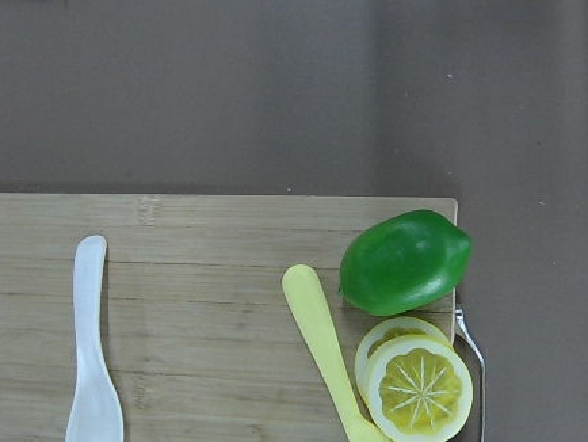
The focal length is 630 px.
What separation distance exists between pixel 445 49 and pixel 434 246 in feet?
0.43

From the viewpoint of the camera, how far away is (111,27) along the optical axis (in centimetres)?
42.0

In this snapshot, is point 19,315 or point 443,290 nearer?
point 443,290

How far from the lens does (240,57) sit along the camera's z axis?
1.305 ft

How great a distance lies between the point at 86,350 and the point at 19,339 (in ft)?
0.18

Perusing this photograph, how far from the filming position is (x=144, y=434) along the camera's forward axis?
0.39 m

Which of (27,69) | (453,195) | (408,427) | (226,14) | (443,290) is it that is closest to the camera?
(443,290)

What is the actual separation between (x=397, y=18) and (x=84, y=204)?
0.729ft

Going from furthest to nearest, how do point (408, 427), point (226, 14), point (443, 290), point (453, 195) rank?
point (226, 14)
point (453, 195)
point (408, 427)
point (443, 290)

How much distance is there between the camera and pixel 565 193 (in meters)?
0.35

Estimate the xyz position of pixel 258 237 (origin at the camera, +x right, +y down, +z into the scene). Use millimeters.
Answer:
(-21, 10, 374)

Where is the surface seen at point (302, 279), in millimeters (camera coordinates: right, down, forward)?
(5, 34, 360)

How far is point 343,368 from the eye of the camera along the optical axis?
350 mm

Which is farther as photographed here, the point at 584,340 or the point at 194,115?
the point at 194,115

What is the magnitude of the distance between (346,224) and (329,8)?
133mm

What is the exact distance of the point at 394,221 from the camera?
31.3 cm

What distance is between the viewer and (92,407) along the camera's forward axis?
1.260 ft

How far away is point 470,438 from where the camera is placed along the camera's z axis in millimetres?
352

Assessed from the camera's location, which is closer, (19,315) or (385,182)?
(385,182)

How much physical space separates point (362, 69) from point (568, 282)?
0.17 m

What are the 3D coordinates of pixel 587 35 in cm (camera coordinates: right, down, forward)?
(16.7, -10.5, 34.7)

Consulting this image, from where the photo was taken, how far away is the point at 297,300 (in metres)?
0.36

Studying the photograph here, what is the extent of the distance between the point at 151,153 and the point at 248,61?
8.5cm
